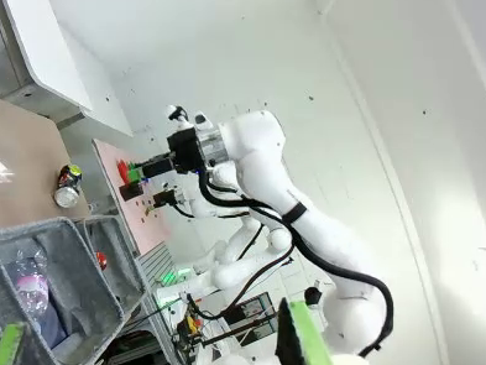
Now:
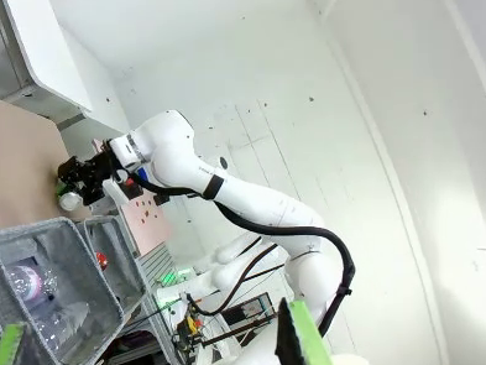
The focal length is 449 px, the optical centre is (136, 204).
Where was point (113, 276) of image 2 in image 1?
[112, 276]
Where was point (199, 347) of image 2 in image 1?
[199, 346]
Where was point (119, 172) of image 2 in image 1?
moved
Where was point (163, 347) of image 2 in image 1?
[163, 346]
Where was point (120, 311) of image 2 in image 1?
[120, 310]
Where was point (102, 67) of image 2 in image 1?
[101, 66]
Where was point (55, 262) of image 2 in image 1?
[54, 262]
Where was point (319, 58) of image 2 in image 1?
[319, 57]
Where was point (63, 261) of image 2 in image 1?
[63, 261]
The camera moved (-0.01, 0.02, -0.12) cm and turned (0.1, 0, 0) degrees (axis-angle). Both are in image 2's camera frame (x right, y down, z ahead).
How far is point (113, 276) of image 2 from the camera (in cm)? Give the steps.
Same point in image 1: (112, 276)
Lens distortion: small
Without the rotation = (112, 276) rotated by (-0.1, 0, 0) degrees = (112, 277)
Disparity in x = 112 - 113 = -1 px, too small to triangulate
Depth ≈ 113.3 cm
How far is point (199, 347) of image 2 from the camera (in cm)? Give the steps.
Same point in image 1: (199, 346)
Lens distortion: too large to triangulate
Depth ≈ 255.5 cm
